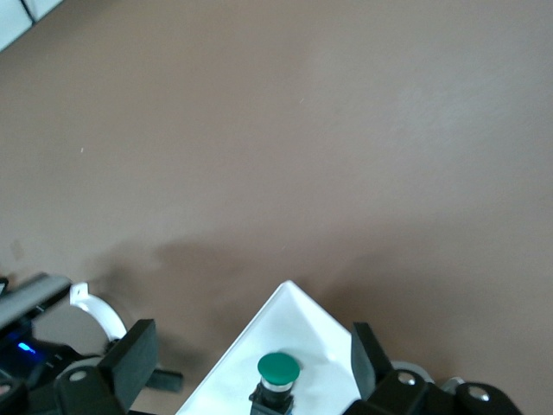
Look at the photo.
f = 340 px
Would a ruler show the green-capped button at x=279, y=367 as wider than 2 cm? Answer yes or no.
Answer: Yes
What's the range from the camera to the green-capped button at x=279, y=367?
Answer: 31.0 cm
